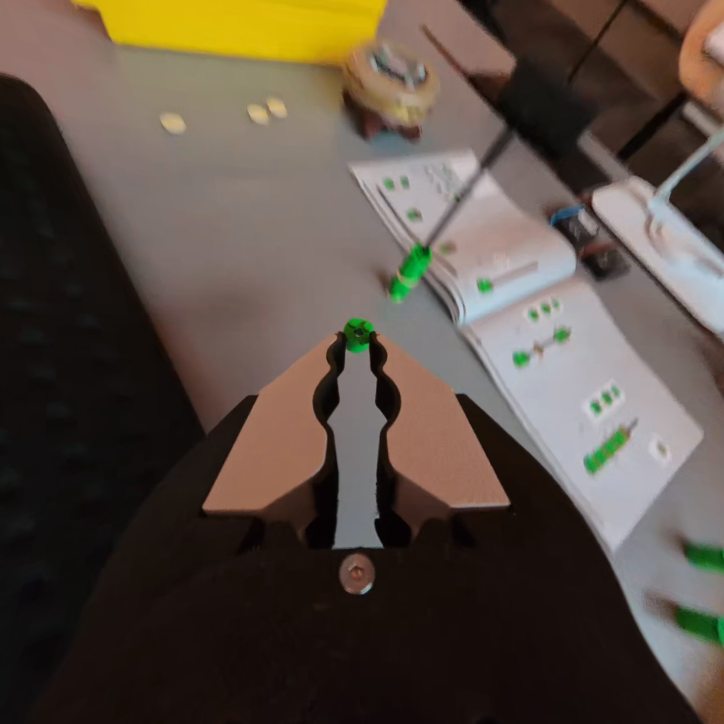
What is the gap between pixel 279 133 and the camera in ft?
0.952

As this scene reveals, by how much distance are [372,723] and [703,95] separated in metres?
0.507

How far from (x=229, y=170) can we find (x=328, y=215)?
0.089 metres

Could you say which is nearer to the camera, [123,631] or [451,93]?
[123,631]

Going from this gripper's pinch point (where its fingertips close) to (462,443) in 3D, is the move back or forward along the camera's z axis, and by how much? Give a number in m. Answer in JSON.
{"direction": "back", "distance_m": 0.074}

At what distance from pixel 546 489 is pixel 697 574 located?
11.30 inches

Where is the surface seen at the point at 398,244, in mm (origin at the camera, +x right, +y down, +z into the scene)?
(33, -107, 275)

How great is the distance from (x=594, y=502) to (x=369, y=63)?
41.9cm

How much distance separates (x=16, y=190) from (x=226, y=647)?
0.267m

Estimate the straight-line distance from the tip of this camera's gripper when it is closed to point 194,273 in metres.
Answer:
0.136

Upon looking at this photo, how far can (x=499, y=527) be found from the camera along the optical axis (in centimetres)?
6.0

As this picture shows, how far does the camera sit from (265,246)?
235 mm

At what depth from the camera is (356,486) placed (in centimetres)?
18.4

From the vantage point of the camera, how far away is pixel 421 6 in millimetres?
511

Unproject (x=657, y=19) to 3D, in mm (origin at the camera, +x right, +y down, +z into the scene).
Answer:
(3891, -4518, 4006)

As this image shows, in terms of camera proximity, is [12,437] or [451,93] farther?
[451,93]

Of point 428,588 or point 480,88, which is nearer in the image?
point 428,588

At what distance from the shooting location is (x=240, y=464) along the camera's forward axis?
73 mm

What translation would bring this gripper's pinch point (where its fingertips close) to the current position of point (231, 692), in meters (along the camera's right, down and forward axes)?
(-0.015, 0.055, -0.114)

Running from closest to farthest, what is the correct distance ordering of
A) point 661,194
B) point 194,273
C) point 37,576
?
point 37,576, point 194,273, point 661,194

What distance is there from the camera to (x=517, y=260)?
0.284m

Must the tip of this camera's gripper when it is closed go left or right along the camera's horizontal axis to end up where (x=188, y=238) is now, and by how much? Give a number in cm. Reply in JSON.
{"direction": "left", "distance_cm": 12.4}

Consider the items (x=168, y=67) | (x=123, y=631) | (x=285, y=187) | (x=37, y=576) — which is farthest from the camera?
(x=168, y=67)

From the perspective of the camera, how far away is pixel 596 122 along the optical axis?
7.948 ft

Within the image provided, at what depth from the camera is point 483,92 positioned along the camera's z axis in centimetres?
45.4

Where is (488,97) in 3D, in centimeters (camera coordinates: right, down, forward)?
(18.8, -39.4, 45.2)

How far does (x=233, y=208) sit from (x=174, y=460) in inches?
7.63
